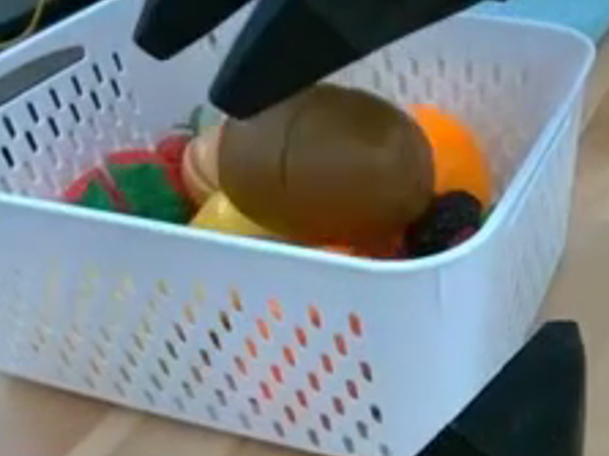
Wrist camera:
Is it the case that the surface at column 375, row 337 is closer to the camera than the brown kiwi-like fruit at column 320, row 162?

yes

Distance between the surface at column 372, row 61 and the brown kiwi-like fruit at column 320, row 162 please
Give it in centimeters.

They're about 9.9 cm apart.

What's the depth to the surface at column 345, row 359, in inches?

8.9 in.

